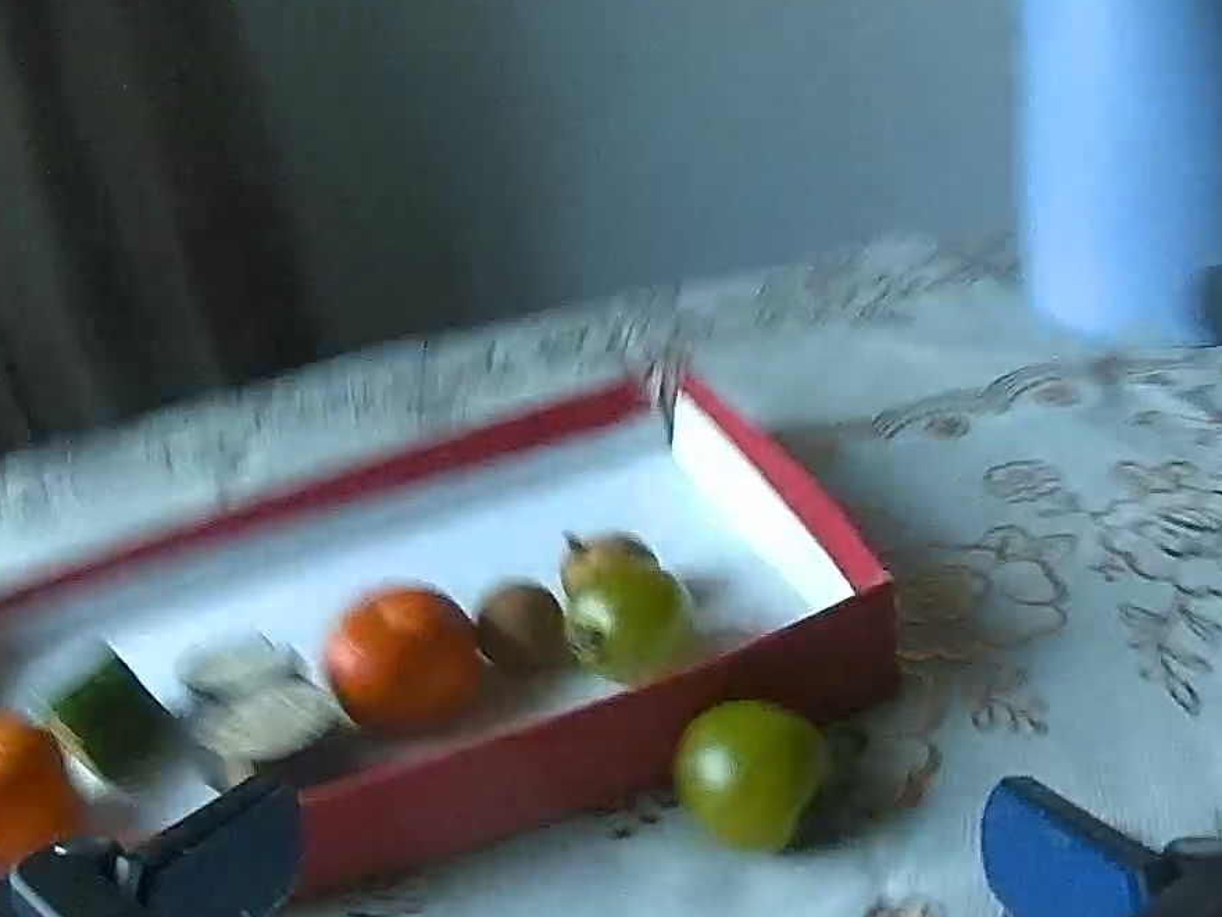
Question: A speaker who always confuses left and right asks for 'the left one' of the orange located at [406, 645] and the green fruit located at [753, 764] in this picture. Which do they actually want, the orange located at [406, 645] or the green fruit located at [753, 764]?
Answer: The green fruit.

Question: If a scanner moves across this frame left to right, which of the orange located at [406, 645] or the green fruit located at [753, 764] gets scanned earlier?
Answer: The orange.

